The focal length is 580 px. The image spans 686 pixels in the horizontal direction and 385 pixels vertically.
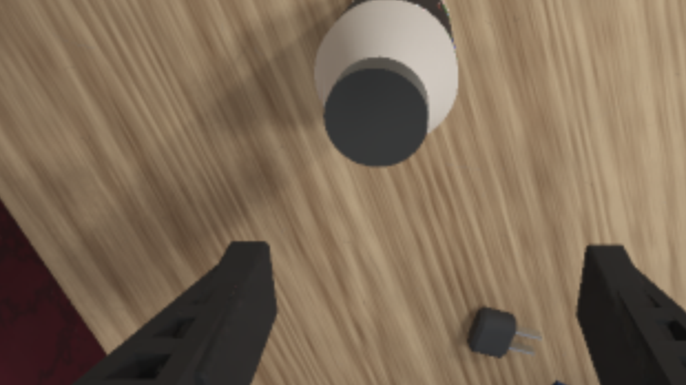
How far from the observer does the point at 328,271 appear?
365 mm

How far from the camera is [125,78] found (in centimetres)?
32.6

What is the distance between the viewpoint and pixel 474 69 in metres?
0.30

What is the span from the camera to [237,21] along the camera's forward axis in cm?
30.3

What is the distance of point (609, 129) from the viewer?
0.30m

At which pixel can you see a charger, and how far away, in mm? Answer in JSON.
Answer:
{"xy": [496, 333], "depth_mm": 347}

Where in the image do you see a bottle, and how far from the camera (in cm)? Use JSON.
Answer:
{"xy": [386, 89], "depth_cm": 16.2}

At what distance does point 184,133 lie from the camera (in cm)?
33.6

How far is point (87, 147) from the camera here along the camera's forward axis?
0.35m

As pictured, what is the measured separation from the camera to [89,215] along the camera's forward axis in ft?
1.21
